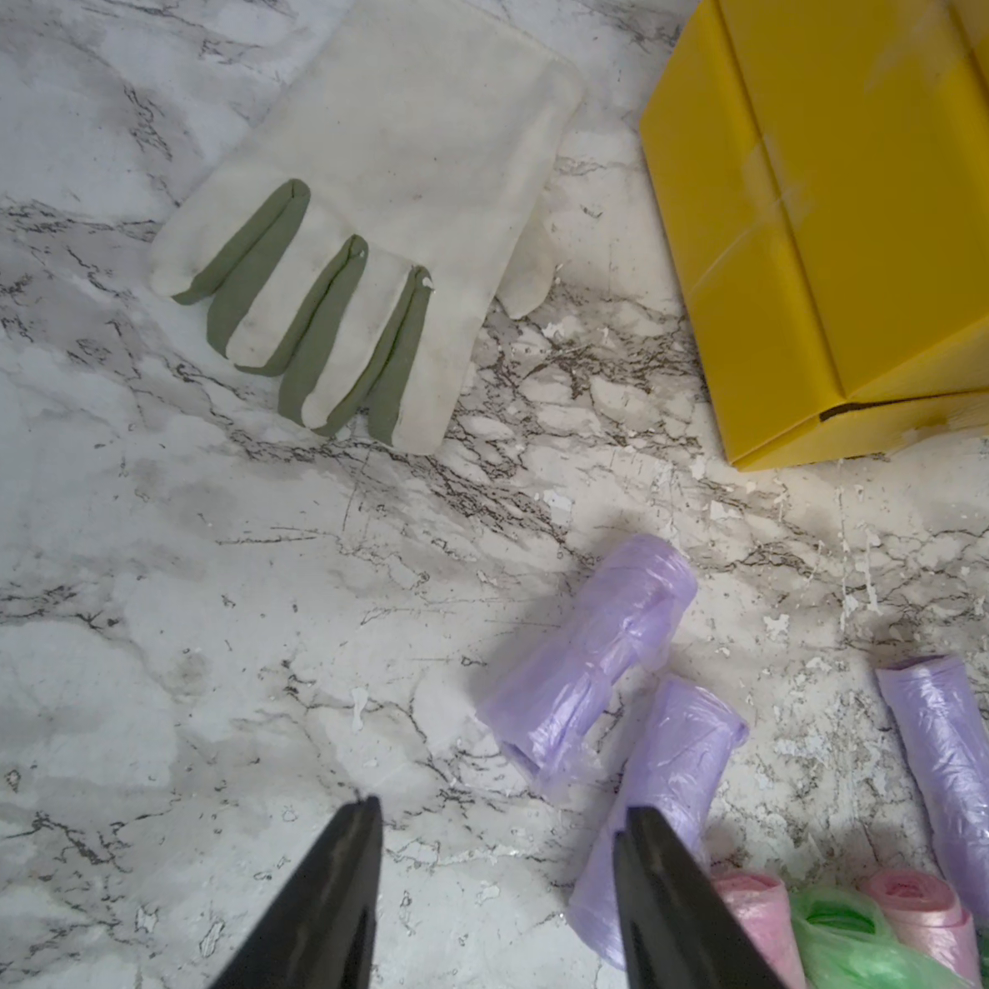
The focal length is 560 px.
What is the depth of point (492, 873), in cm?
22.0
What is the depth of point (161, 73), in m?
0.270
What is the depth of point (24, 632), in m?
0.204
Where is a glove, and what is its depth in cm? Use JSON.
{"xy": [347, 231], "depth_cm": 26.3}
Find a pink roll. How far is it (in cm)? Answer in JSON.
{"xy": [753, 893], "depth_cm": 21.6}
